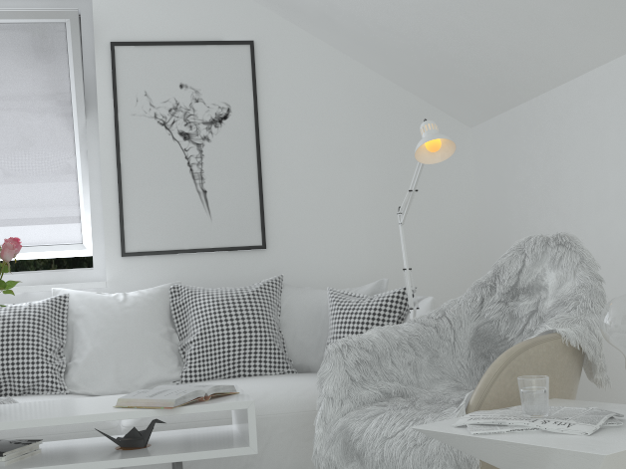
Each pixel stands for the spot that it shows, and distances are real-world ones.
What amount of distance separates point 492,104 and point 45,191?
2340mm

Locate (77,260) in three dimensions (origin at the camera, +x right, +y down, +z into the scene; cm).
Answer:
(-228, 25, 852)

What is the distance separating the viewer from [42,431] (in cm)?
320

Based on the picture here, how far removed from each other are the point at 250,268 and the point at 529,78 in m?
1.63

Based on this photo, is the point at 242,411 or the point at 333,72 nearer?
the point at 242,411

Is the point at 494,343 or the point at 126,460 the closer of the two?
the point at 126,460

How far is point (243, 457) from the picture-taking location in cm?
332

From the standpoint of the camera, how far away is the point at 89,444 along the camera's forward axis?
9.35ft

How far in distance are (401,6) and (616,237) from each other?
1324 mm

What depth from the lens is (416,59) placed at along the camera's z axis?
425 cm

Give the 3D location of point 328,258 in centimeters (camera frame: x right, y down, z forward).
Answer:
(8, 12, 454)

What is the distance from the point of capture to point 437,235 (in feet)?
15.3

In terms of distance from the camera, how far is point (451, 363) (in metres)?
2.87

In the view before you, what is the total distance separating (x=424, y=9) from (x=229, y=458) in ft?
6.54

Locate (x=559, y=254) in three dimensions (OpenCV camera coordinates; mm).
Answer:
(771, 62, 2779)

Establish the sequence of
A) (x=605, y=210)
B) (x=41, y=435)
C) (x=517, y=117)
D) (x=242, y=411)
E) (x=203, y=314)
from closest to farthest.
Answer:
(x=242, y=411)
(x=41, y=435)
(x=605, y=210)
(x=203, y=314)
(x=517, y=117)

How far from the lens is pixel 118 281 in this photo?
4323 millimetres

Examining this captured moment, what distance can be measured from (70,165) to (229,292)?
1248 mm

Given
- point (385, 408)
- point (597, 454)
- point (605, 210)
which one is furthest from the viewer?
point (605, 210)

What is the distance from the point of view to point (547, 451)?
1.71 m

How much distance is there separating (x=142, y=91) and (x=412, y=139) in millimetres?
1421

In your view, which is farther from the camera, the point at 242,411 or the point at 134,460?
the point at 242,411

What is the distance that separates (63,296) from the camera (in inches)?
155
